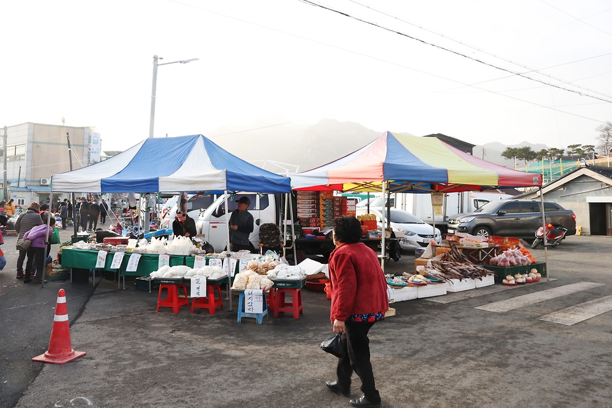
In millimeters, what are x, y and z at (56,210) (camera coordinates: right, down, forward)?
(-18049, 484, 31500)

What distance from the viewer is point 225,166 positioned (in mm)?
8273

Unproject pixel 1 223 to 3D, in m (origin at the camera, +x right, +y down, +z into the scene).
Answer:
(-11.01, 0.70, 15.76)

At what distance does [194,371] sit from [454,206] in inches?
812

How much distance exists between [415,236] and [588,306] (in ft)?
22.4

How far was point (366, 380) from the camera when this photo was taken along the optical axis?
3783 millimetres

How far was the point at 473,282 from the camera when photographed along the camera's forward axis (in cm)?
930

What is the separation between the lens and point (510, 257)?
10.2 metres

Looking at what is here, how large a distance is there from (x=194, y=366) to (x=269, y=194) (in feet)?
23.6

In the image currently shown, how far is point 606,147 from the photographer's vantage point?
59406 millimetres

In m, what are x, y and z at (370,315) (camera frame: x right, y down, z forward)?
(0.56, 0.96, 3.76)

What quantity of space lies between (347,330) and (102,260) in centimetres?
701

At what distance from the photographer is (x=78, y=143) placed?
52.6 metres

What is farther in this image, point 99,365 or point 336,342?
point 99,365

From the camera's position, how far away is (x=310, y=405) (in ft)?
12.6

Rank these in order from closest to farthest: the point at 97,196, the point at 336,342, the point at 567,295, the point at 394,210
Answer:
1. the point at 336,342
2. the point at 567,295
3. the point at 394,210
4. the point at 97,196

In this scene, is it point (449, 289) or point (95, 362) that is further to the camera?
point (449, 289)

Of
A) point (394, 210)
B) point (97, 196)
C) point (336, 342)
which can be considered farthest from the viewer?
point (97, 196)

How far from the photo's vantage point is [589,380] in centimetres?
439

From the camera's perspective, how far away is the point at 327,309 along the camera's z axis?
7449 mm

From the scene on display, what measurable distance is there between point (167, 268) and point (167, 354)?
239 centimetres

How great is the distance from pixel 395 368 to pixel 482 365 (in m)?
0.98

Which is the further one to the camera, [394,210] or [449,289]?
[394,210]
